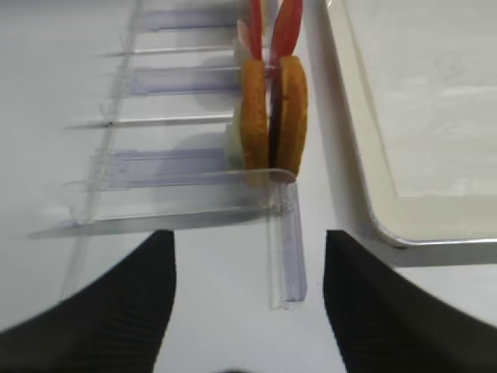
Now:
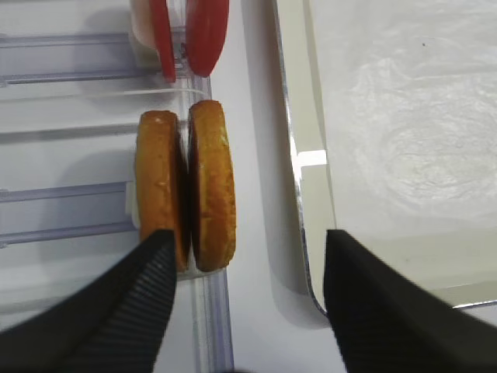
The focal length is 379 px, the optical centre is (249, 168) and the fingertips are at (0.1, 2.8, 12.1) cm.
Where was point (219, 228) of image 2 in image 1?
[296, 109]
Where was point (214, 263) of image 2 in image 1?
[291, 148]
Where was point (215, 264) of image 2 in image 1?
[292, 149]
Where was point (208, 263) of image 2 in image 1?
[286, 145]
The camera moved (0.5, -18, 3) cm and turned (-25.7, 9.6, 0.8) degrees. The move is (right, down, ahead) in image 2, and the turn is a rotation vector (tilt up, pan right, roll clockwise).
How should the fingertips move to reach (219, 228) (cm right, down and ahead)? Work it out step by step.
Same point in image 1: (296, 109)
Lens distortion: small
Without the rotation = (296, 109) rotated by (25.7, -9.6, -0.8) degrees = (232, -92)
Parallax in y = -92 − 228 = -320 px
Pixels from centre = -92 − 168 = -260 px
Depth = (focal length × move down − pixels from centre × move ahead) ÷ parallax = (379 × (-18) − (-260) × 3) ÷ (-320) = (-6822 − (-780)) ÷ (-320) = -6042 ÷ (-320) = 18.9 cm
Right of the camera = (x − centre x) × depth ÷ focal length = (219 − 249) × 18.9 ÷ 379 = -1.5 cm
Down from the camera = (y − centre y) × depth ÷ focal length = (228 − 168) × 18.9 ÷ 379 = 3.0 cm
Offset = (right, down, depth) − fingertips = (-1.5, 3.0, 18.9) − (0.1, 2.8, 12.1) = (-1.6, 0.2, 6.8) cm
Between the fingers? no
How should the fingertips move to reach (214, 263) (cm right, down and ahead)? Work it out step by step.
Same point in image 1: (291, 148)
Lens distortion: small
Without the rotation = (291, 148) rotated by (25.7, -9.6, -0.8) degrees = (226, -40)
Parallax in y = -40 − 263 = -303 px
Pixels from centre = -40 − 168 = -208 px
Depth = (focal length × move down − pixels from centre × move ahead) ÷ parallax = (379 × (-18) − (-208) × 3) ÷ (-303) = (-6822 − (-624)) ÷ (-303) = -6198 ÷ (-303) = 20.5 cm
Right of the camera = (x − centre x) × depth ÷ focal length = (214 − 249) × 20.5 ÷ 379 = -1.9 cm
Down from the camera = (y − centre y) × depth ÷ focal length = (263 − 168) × 20.5 ÷ 379 = 5.1 cm
Offset = (right, down, depth) − fingertips = (-1.9, 5.1, 20.5) − (0.1, 2.8, 12.1) = (-2.0, 2.3, 8.4) cm
Between the fingers? no
